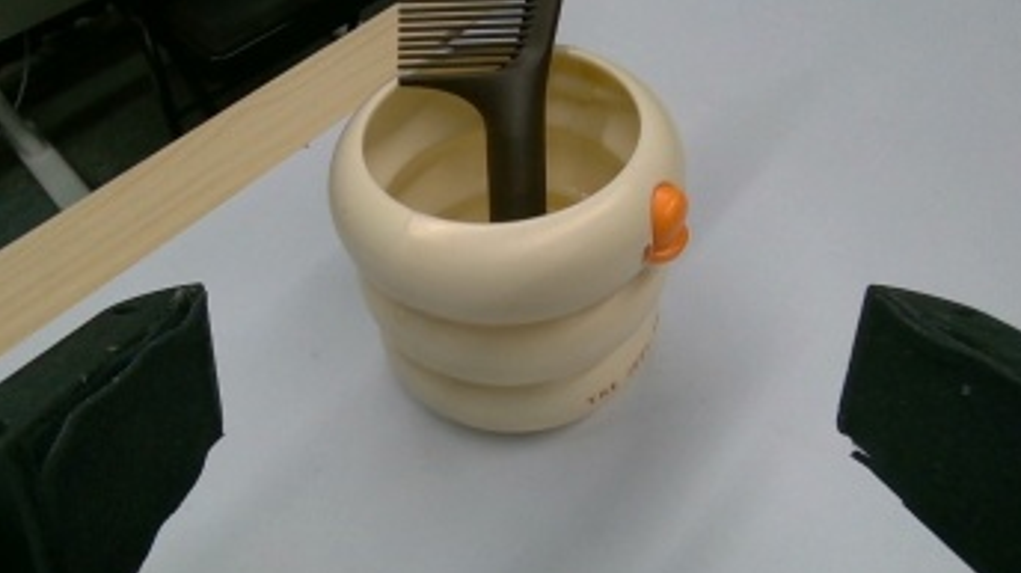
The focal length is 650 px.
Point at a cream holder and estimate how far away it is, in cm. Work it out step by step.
Location: (511, 304)
Edge pixels: (364, 278), (684, 211)
Size in the image = √((684 - 364)² + (278 - 211)²) = 327 px
True size ≈ 8.7 cm
Depth = focal length · true size / size in the image = 650 · 8.7 / 327 = 17.3 cm
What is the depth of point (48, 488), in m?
0.061
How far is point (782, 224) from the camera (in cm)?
27.7
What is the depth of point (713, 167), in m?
0.302
